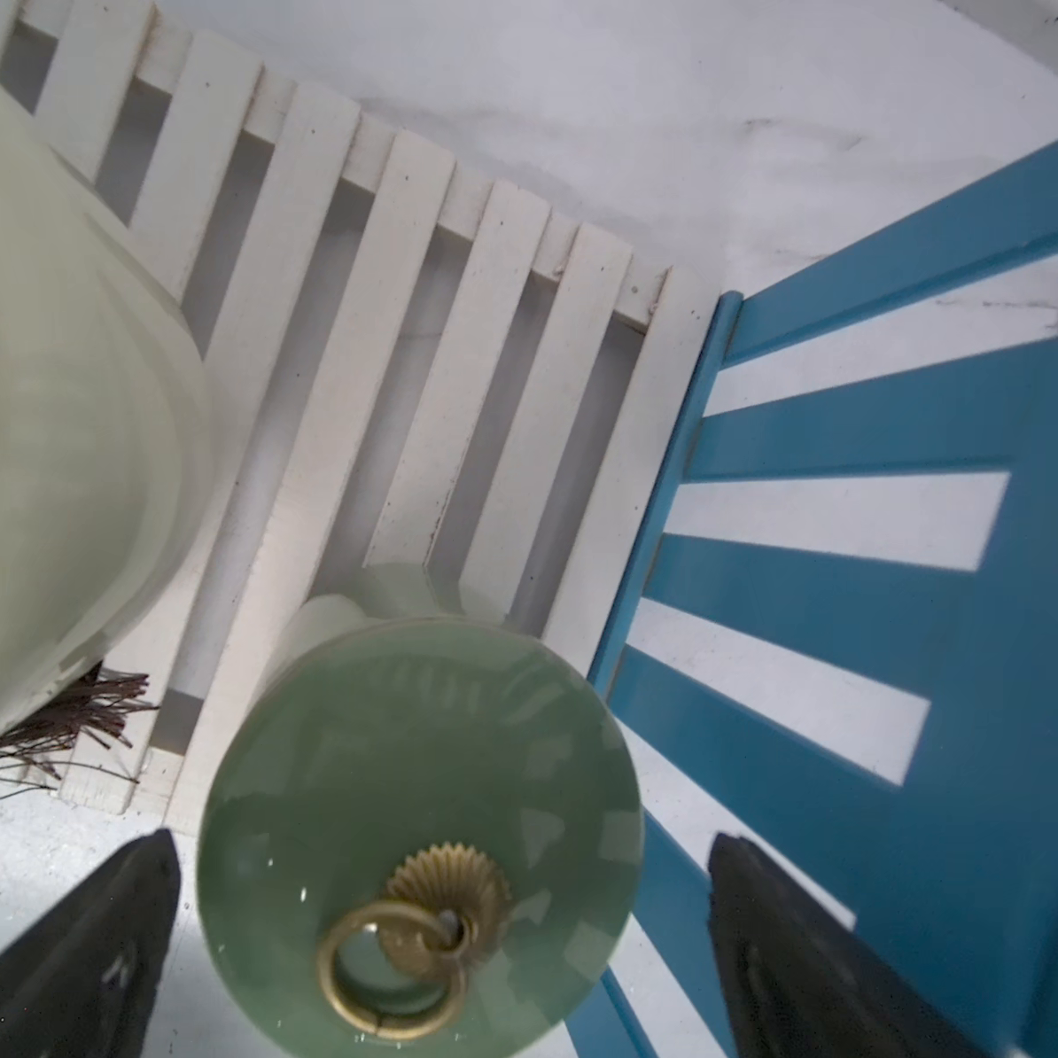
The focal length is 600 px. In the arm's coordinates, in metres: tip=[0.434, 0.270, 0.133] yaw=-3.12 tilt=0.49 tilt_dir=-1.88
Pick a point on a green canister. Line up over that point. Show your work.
Green canister: at (413, 737)
Spot straight below the gripper: (447, 873)
Gap right in the image ≈ -0.006 m
Gap up in the image ≈ 0.020 m
Image right, in the arm's axes = (cos(yaw), sin(yaw)) = (cos(-3.12), sin(-3.12)) = (-1.000, -0.022)
Image up, in the arm's axes = (-sin(yaw), cos(yaw)) = (0.022, -1.000)
Move = gap right × image right + gap up × image up = -0.006 × (-1.000, -0.022) + 0.020 × (0.022, -1.000) = (0.006, -0.020) m
Goal = tip + move = (0.434, 0.270) + (0.006, -0.020) = (0.440, 0.250) m
Length of the move = √(0.006² + (-0.020)²) = 0.021 m
Lined up before moving (within 0.02 m)? 0.021 ≥ 0.02, so no
